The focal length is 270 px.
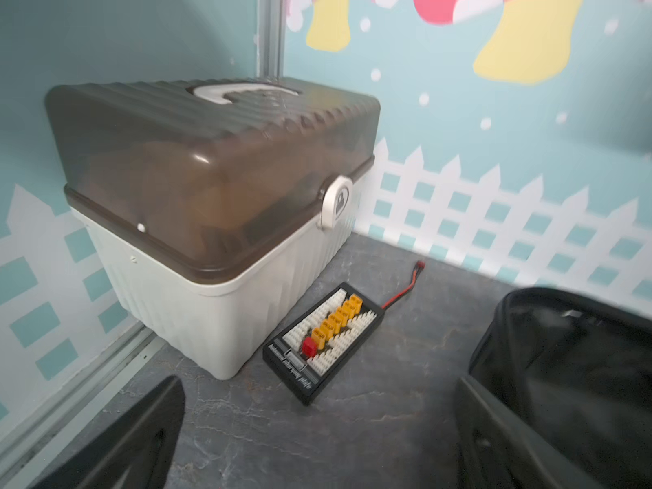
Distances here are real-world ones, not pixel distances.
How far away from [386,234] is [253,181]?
15.43 inches

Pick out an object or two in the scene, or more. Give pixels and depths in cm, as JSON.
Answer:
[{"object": "black charging board", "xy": [323, 339], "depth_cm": 28.8}, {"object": "beige box", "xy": [209, 190], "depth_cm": 15.5}]

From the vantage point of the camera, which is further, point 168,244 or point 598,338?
point 598,338

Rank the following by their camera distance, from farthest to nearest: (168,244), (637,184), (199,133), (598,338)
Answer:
(637,184) → (598,338) → (168,244) → (199,133)

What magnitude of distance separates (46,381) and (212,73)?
376mm

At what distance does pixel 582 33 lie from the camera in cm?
34.1

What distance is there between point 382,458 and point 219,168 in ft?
0.817

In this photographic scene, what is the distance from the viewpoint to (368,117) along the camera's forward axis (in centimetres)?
34.4

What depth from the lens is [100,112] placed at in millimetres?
172

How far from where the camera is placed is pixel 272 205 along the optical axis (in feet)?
0.676

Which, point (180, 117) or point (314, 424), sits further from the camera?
point (314, 424)

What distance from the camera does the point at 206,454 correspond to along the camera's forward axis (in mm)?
216

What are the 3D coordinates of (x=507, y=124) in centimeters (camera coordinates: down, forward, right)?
(-16.2, 40.4, 26.1)

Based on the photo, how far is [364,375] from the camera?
0.291 metres

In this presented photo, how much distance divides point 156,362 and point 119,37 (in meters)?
0.293

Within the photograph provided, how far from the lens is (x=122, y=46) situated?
0.249 metres

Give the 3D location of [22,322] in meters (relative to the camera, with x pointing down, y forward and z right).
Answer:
(0.064, 0.229, -0.267)

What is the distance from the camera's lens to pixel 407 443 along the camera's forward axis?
0.247m
